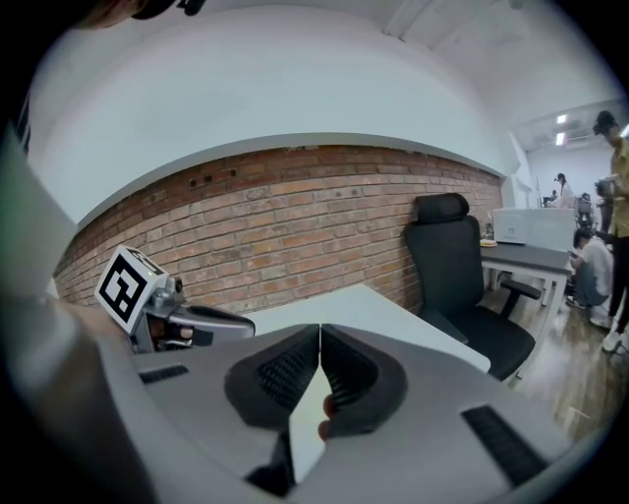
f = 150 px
**Question:** What's the length of the vector from the surface at (210, 205) to the surface at (284, 283)? A rough figure will do.
**Answer:** 471 millimetres

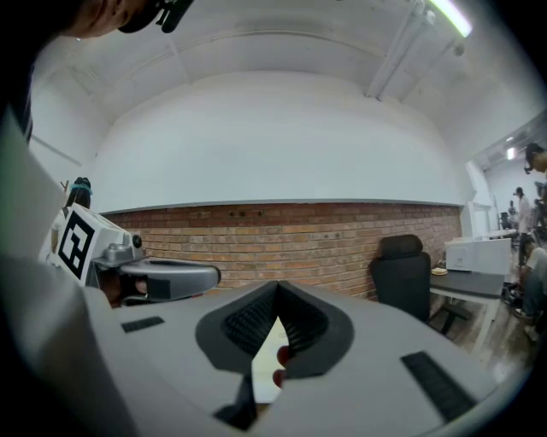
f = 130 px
**Question:** What's the length of the vector from the surface at (303, 129) to the surface at (332, 215)? A rough figure will do.
**Answer:** 669 millimetres

